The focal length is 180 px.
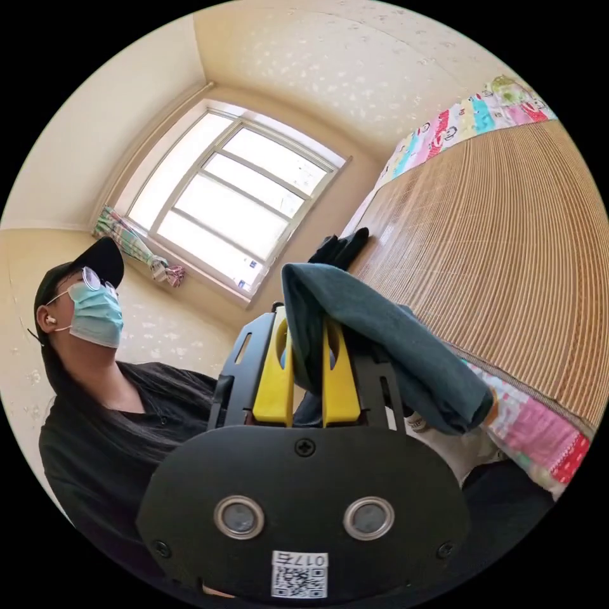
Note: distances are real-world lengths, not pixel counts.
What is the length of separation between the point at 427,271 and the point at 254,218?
1.582 metres

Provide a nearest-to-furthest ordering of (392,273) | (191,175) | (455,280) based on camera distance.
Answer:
(455,280)
(392,273)
(191,175)

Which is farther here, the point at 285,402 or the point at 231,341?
the point at 231,341

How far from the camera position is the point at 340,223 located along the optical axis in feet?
4.769

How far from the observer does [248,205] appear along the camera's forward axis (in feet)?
4.800

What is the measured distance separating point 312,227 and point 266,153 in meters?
0.975

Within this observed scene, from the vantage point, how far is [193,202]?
140.3cm

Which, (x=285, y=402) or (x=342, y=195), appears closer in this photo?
(x=285, y=402)

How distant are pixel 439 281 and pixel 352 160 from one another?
1.722 m

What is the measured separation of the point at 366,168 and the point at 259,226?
117.5 cm

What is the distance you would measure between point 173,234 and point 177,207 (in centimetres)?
29.7

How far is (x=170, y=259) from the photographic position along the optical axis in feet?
4.616

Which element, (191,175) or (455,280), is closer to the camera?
(455,280)

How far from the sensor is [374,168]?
4.303ft

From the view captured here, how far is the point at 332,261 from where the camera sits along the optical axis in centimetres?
75.4

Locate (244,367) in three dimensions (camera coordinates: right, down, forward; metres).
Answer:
(-0.027, 0.025, 0.075)

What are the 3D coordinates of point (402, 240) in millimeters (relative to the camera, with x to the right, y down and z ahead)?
(297, -218, 468)

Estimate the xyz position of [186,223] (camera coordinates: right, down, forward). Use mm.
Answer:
(-1196, -889, 1434)

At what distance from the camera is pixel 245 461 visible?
0.039 m

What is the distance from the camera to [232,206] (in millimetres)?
1452

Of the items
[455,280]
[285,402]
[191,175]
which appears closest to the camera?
[285,402]

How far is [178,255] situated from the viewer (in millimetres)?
1467

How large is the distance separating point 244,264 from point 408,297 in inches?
59.10
